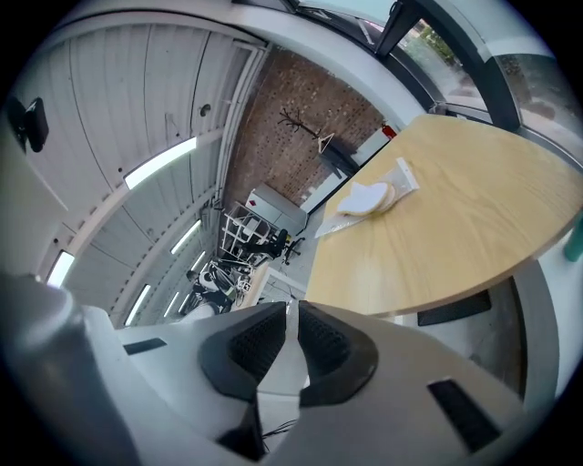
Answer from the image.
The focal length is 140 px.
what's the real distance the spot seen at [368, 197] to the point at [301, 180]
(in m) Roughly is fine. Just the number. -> 2.9
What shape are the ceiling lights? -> Long, thin strips
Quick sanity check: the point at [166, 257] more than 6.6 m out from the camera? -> no
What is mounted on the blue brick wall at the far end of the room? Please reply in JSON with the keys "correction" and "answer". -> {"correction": "The brick wall is reddish-brown, not blue.", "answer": "A dark, branch-like decoration"}
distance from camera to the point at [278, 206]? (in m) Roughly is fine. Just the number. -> 3.2
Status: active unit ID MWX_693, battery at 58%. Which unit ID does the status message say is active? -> The active unit ID is MWX_693.
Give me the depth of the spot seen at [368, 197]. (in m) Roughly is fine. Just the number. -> 0.3
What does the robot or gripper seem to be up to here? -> It seems to be approaching a table, perhaps to handle the pale item in clear plastic lying on it.
